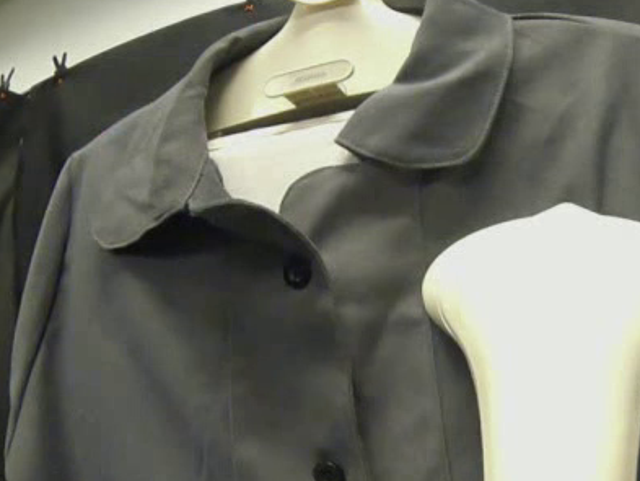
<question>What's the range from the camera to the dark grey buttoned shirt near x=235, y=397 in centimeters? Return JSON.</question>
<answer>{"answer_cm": 26.6}</answer>
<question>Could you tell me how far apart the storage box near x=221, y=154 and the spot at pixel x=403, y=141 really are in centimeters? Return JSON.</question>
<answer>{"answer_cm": null}</answer>
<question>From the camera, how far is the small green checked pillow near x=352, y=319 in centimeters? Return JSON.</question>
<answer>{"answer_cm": null}</answer>
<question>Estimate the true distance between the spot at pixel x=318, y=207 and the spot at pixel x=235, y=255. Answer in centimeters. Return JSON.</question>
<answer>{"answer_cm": 5.1}</answer>
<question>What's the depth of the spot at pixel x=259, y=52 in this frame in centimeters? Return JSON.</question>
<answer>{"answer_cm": 37.3}</answer>
